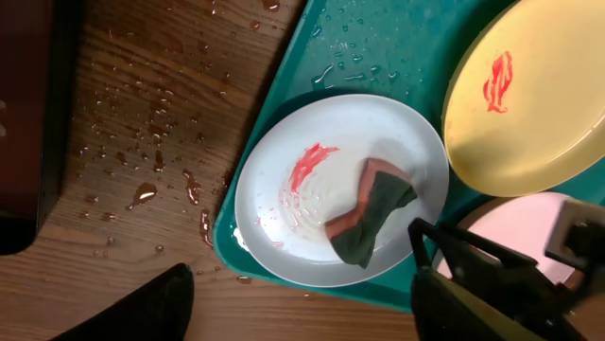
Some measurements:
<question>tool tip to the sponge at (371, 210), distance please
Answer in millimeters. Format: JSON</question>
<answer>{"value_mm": 176}</answer>
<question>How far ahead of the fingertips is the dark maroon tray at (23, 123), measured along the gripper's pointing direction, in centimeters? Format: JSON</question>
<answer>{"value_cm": 12.9}</answer>
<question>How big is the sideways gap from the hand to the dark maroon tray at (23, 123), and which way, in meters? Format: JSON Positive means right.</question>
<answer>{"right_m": -0.191}</answer>
